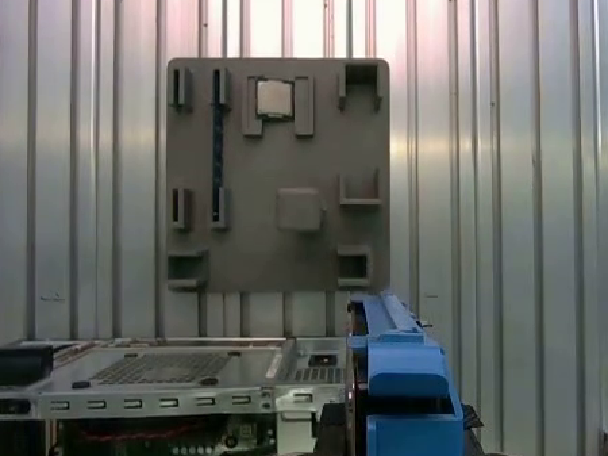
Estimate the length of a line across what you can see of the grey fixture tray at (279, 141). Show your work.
True size ~ 21.4 cm
Edge pixels: (277, 60), (277, 290)
Size in the image = 290 - 60 = 230 px
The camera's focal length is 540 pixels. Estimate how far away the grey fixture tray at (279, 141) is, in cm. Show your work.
Distance from the camera = focal length * true size / size in the image = 540 * 21.4 / 230 = 50.2 cm
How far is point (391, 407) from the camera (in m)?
0.127
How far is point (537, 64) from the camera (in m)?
0.519
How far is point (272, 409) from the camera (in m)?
0.332
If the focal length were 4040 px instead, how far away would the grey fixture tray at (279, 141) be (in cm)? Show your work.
Distance from the camera = focal length * true size / size in the image = 4040 * 21.4 / 230 = 375.9 cm
